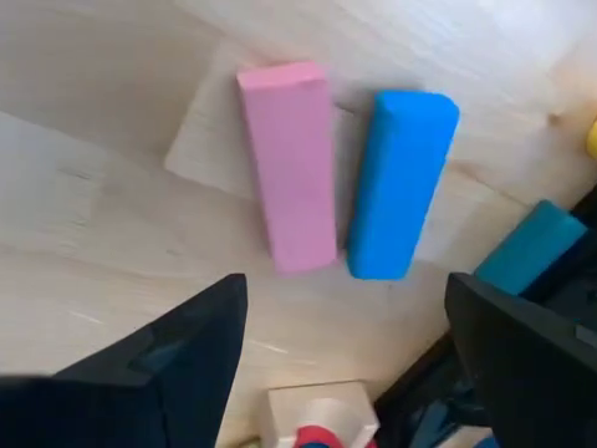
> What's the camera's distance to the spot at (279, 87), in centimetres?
Approx. 11.2 centimetres
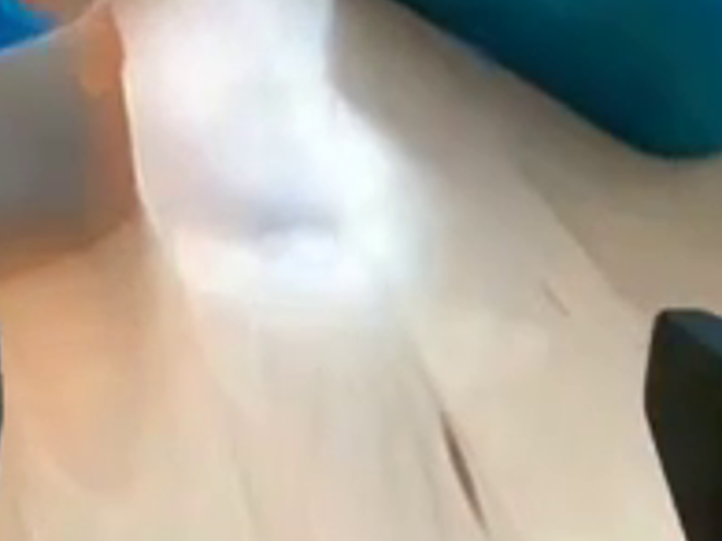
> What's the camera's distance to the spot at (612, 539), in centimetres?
Approx. 24.3 centimetres
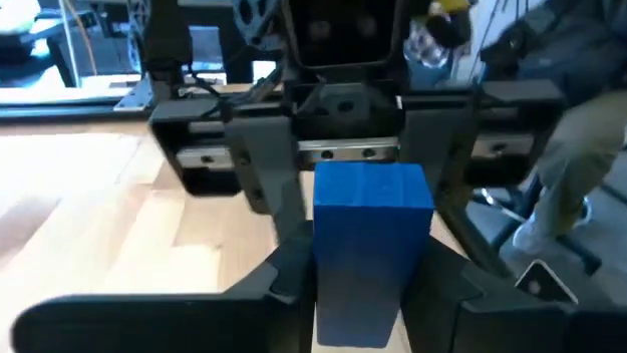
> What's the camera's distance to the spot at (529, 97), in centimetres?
Approx. 13.2 centimetres
